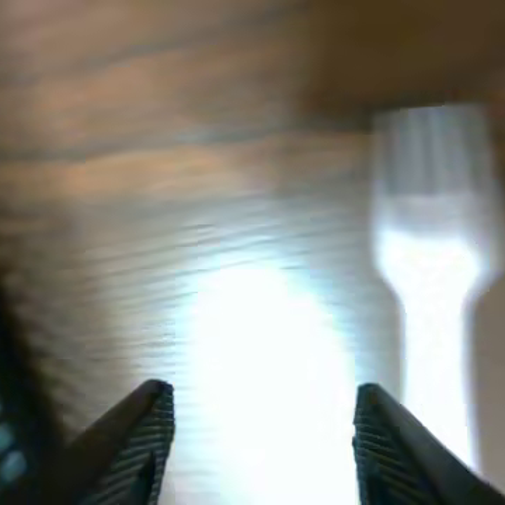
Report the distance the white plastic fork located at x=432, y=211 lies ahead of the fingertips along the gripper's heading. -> Still 5.7 cm.
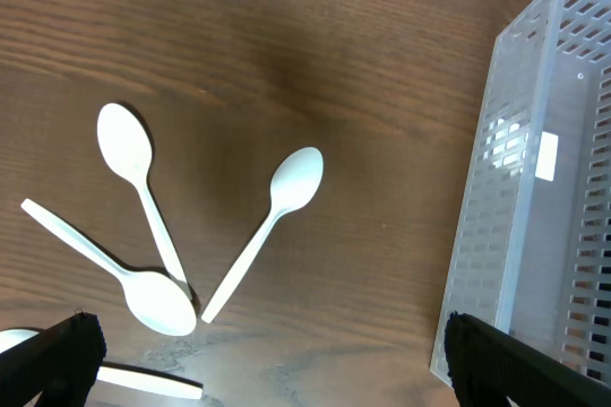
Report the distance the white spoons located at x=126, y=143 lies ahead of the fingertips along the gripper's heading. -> Still 21.7 cm.
